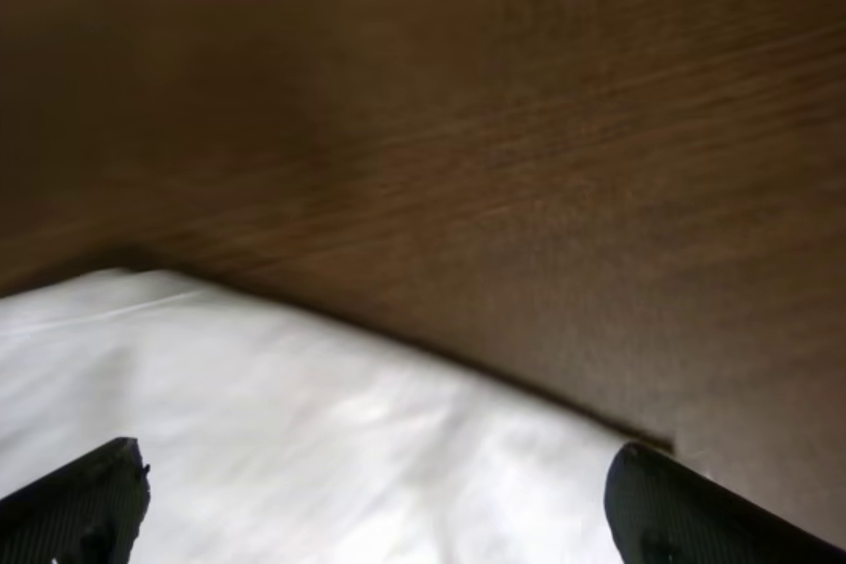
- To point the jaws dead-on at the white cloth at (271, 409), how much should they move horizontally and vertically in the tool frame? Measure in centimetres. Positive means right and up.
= -3.8, -4.9
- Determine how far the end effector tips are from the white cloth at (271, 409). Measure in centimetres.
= 9.9
